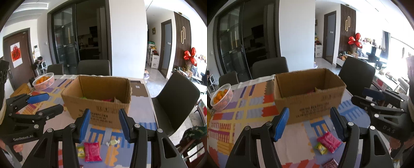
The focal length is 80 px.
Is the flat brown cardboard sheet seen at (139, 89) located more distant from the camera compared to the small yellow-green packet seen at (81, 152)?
Yes.

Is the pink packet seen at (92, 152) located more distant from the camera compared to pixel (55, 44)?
No.

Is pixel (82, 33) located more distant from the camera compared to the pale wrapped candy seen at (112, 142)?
Yes.

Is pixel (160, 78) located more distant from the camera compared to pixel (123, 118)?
Yes.

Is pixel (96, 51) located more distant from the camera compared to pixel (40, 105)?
Yes.

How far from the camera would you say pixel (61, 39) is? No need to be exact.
Along the camera's viewing axis, pixel (61, 39) is 1399 millimetres out.

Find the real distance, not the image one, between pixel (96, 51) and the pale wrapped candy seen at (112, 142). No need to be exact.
The actual distance between pixel (96, 51) and the pale wrapped candy seen at (112, 142) is close to 3410 millimetres.

